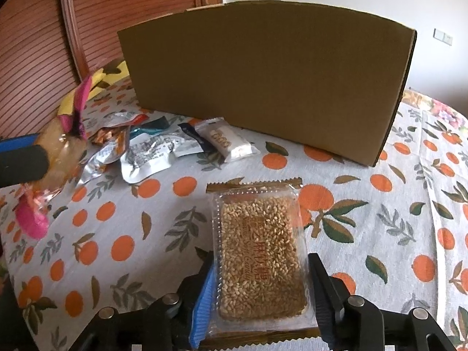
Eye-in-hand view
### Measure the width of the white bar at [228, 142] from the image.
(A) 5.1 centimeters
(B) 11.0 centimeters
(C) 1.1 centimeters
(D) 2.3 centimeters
D

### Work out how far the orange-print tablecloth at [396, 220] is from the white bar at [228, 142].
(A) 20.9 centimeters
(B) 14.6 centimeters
B

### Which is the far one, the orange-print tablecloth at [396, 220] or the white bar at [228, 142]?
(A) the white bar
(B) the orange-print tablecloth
A

